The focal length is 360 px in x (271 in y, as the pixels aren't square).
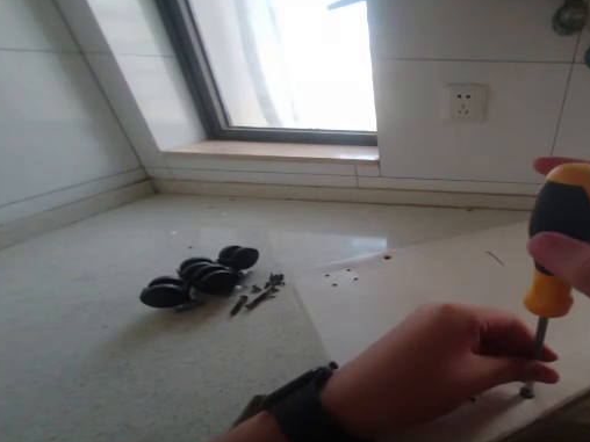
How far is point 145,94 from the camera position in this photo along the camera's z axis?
1106 mm

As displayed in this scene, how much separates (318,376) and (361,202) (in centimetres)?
68.0

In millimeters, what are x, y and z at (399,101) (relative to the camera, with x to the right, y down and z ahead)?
(187, -299, 676)

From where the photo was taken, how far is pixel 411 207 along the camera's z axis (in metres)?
0.785

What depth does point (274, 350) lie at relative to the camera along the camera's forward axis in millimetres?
445

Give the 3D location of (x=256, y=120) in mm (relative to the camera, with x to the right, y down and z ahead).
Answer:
(-97, -386, 1202)

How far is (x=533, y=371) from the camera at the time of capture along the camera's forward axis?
0.589 feet

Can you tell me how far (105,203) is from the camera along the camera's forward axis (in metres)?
1.029

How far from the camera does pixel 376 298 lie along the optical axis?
362 millimetres

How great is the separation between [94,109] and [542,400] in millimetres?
1036

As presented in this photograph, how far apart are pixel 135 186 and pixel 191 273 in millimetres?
588

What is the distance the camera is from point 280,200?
0.941 metres

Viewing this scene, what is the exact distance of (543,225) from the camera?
0.461 ft

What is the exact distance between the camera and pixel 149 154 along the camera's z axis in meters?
1.042

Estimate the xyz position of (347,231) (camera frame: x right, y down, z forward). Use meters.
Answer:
(0.093, 0.027, 0.710)

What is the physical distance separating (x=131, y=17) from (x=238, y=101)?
0.276 metres
